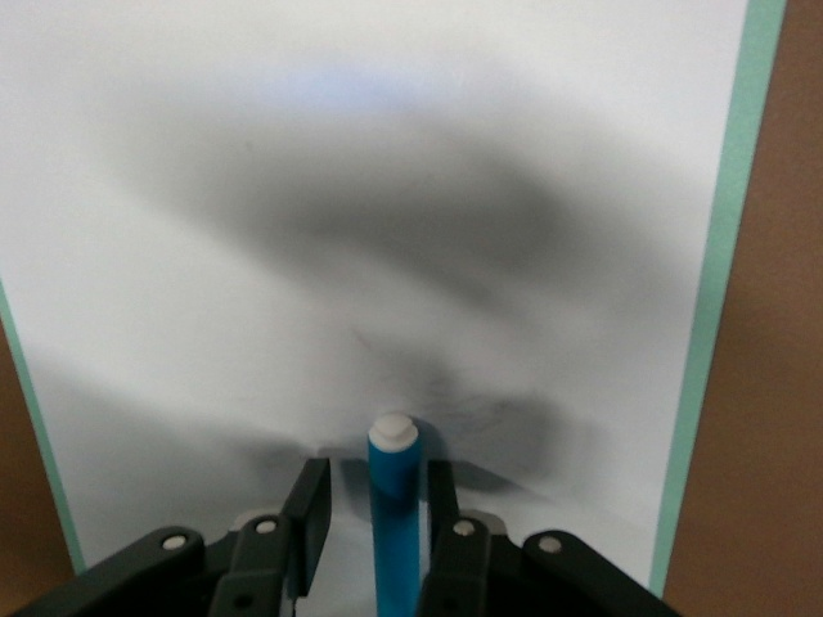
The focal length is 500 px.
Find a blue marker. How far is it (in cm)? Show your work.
Pixel: (395, 516)
Endpoints: (372, 515), (419, 515)
Span in pixels = 419 - 372 = 47 px
Physical span ≈ 1.5 cm
Depth = focal length × physical span / span in pixels = 500 × 1.5 / 47 = 16.0 cm
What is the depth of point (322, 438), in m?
0.16
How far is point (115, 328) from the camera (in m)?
0.16
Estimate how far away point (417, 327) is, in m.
0.15
